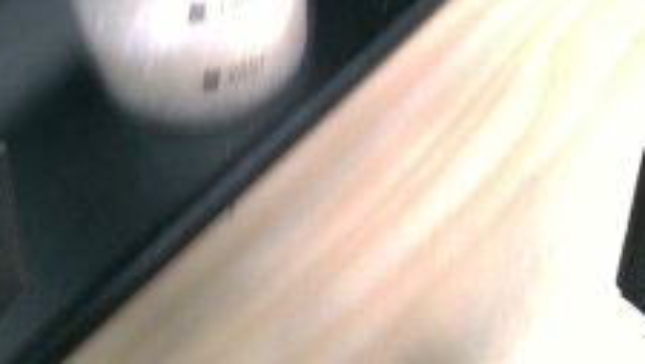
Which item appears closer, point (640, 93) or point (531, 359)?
point (531, 359)

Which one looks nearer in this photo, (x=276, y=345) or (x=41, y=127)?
(x=276, y=345)

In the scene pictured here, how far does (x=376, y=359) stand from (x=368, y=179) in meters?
0.054

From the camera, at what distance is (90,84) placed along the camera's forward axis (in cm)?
21.3

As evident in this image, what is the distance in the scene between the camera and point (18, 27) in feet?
0.734

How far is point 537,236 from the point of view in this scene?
18.7cm

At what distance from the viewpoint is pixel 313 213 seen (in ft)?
0.621

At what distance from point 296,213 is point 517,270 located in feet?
0.211

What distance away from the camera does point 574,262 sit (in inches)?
7.26

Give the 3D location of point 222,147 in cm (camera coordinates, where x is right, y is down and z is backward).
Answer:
(-3.3, -1.1, -20.2)

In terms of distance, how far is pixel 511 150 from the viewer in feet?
0.657

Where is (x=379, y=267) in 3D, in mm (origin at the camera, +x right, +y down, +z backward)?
(16, 24, -181)

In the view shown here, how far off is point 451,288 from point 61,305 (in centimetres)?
11.1

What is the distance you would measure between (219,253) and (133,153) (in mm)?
47

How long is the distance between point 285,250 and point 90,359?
0.203 feet

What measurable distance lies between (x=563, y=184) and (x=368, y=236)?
0.062 m

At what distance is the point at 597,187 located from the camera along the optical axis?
19.6 cm

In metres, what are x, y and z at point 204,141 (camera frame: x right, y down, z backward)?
(-0.039, -0.013, -0.203)

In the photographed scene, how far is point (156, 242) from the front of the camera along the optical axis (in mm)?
186

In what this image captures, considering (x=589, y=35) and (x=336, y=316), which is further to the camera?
(x=589, y=35)

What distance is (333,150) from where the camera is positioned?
0.657 ft
